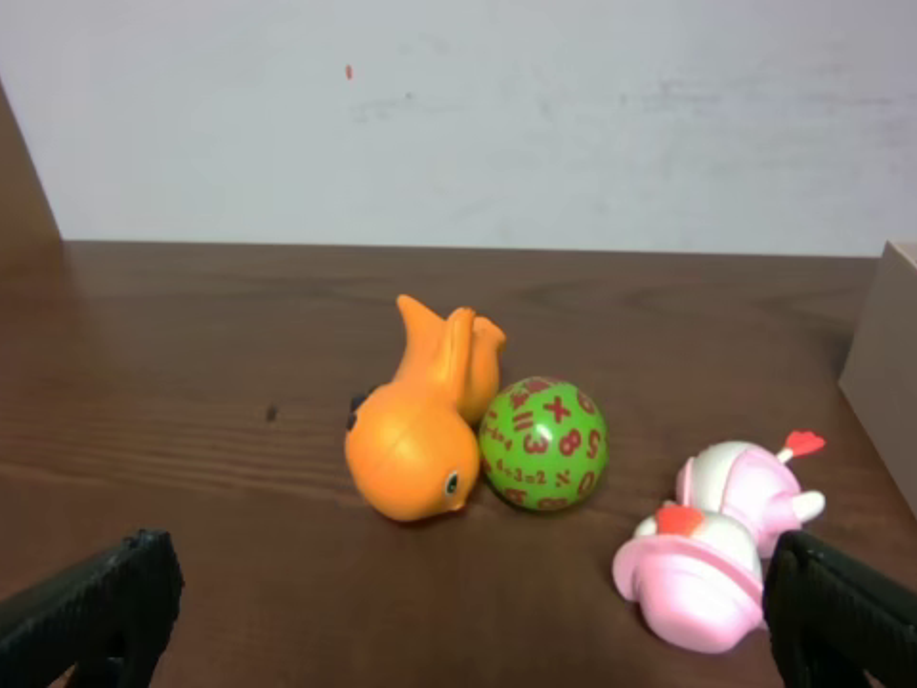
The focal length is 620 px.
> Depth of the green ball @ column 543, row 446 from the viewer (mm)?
294
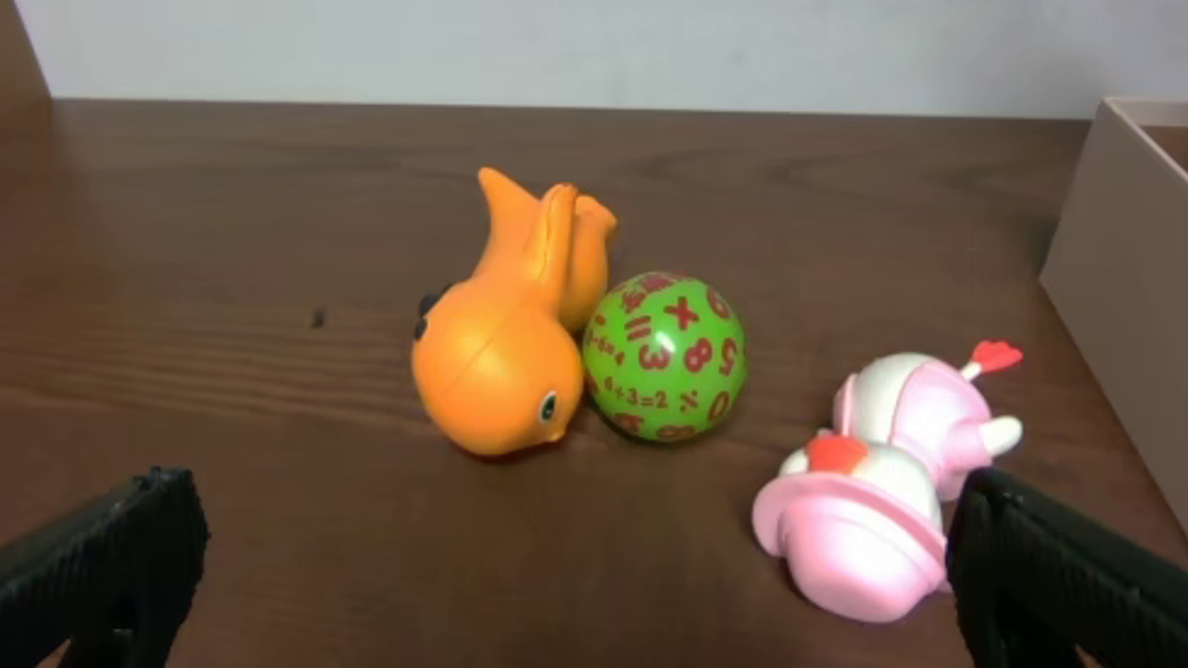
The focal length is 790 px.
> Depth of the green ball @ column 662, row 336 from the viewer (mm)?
296
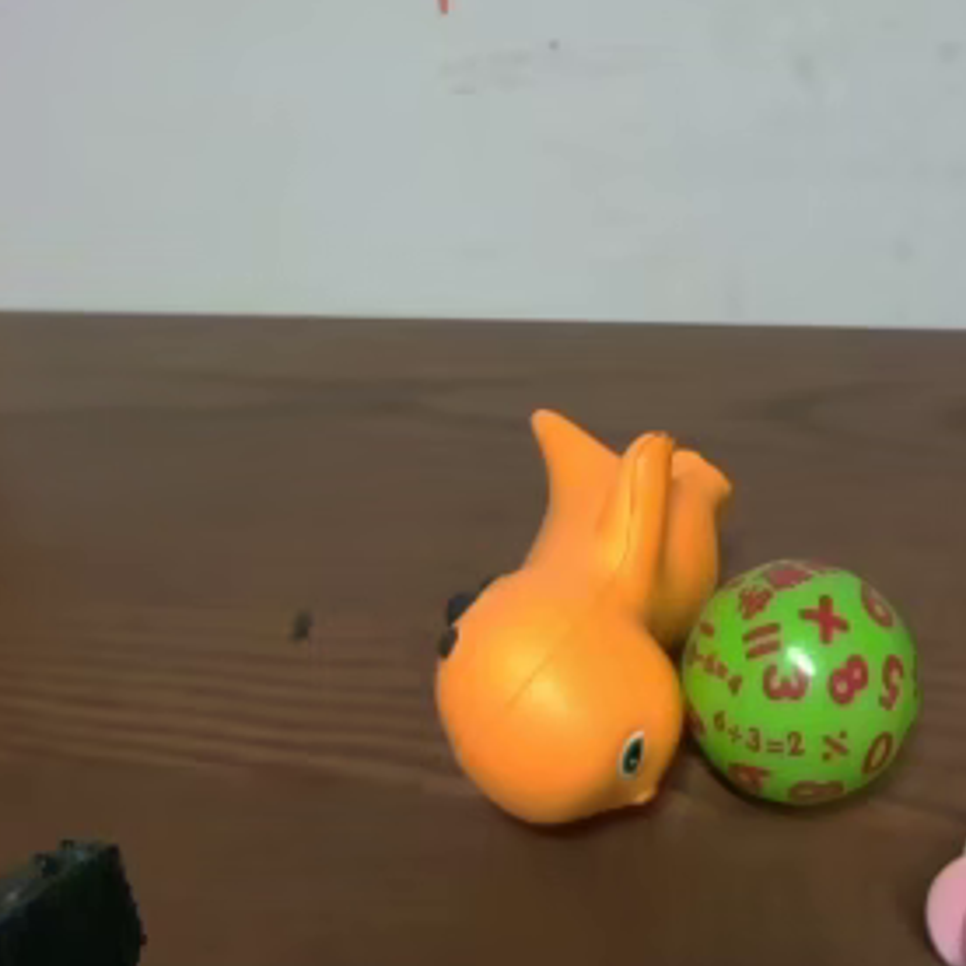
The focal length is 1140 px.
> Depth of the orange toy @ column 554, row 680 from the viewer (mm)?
295
